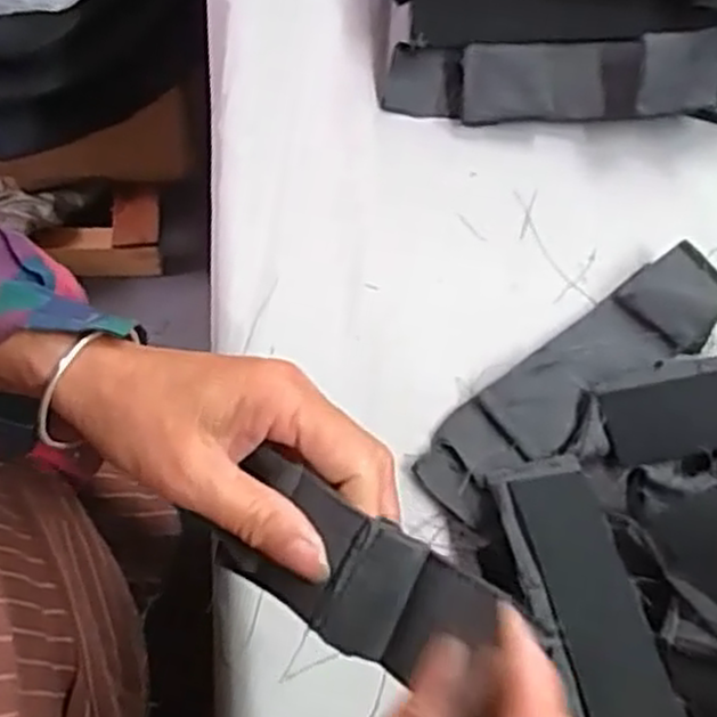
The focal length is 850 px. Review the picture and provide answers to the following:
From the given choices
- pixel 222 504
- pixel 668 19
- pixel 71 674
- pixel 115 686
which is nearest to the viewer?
pixel 222 504

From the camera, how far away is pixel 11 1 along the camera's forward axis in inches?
29.98

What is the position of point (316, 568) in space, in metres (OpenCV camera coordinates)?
(-0.016, 0.071, 0.299)

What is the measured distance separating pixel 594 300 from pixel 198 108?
0.78m

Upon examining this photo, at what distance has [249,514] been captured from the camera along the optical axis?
0.971 feet

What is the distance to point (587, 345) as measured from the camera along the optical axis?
479 mm

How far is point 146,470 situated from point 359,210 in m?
0.26

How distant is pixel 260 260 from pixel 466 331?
0.402 feet

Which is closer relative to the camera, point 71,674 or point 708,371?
point 71,674

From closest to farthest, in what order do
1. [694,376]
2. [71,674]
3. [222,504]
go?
[222,504] < [71,674] < [694,376]

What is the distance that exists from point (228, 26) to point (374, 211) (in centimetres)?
16.9

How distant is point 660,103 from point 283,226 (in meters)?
0.23

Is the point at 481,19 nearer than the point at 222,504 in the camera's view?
No

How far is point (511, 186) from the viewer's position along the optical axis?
52.2 centimetres

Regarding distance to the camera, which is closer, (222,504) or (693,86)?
(222,504)

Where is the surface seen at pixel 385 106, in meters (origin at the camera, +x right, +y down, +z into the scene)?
(0.016, -0.160, 0.529)

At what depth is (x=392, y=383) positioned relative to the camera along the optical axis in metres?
0.47

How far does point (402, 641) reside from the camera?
0.30 meters

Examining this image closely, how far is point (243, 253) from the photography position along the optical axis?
486 millimetres

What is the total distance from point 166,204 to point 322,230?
752mm

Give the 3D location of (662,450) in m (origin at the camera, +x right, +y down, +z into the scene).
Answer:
(0.147, 0.043, 0.448)

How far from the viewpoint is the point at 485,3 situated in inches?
20.22

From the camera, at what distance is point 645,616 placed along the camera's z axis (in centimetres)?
40.4
